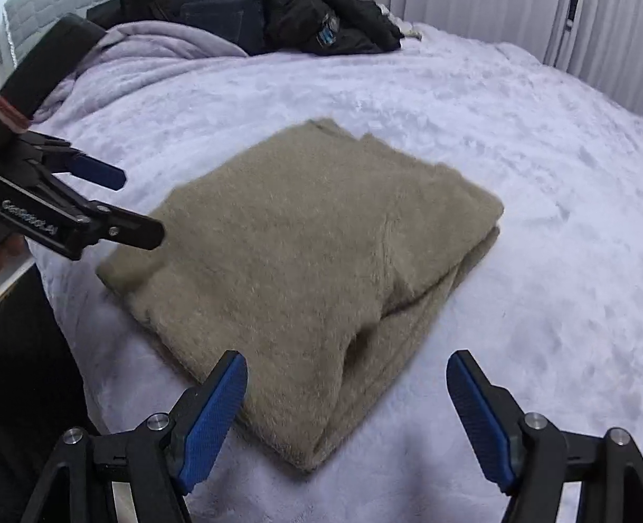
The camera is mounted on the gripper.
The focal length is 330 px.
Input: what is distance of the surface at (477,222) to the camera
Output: ~19.7 centimeters
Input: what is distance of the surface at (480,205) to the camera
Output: ~21.2 centimeters
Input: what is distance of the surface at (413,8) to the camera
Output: ~154.2 centimeters
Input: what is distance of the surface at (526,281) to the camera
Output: ~21.0 centimeters
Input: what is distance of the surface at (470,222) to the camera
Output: ~19.6 centimeters
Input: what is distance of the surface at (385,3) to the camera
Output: ~167.3 centimeters
